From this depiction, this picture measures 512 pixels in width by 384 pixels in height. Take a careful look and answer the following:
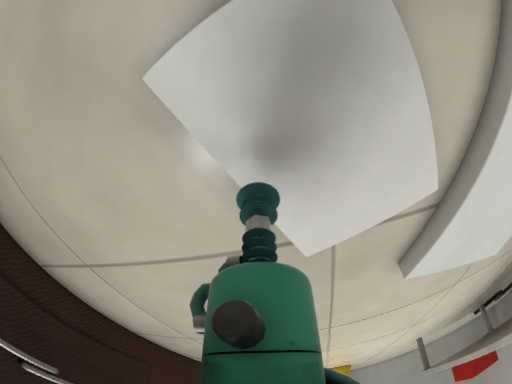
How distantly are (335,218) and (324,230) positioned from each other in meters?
0.02

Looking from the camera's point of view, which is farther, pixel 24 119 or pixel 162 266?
pixel 162 266

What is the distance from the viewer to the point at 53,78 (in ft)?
0.40

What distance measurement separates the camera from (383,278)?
0.33 metres

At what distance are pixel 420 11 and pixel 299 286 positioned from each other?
0.21 m

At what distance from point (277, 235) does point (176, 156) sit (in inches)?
5.44

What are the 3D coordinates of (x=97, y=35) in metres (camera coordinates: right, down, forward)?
(-0.124, -0.122, 0.109)

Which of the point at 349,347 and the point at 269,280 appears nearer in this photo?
the point at 269,280

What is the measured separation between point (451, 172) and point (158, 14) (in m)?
0.33

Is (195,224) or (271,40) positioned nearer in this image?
(271,40)

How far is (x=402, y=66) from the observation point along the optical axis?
4.13 inches

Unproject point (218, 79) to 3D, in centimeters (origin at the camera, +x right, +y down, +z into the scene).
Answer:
(-2.2, -6.6, 11.6)

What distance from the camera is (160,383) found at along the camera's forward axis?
0.58m

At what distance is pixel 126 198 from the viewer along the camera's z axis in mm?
210

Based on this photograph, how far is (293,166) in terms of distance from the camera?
15.4cm

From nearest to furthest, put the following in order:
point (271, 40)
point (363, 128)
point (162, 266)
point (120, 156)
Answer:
1. point (271, 40)
2. point (363, 128)
3. point (120, 156)
4. point (162, 266)

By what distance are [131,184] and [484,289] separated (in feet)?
4.90

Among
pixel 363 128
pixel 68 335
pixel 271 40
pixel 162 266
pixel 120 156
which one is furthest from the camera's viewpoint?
pixel 68 335

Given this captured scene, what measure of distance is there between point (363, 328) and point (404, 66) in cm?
72.4

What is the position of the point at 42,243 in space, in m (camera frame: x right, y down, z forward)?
(-0.423, 0.102, 0.281)

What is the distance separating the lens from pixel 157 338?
0.61 m

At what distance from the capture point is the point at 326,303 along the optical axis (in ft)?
1.24

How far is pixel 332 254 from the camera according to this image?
271mm
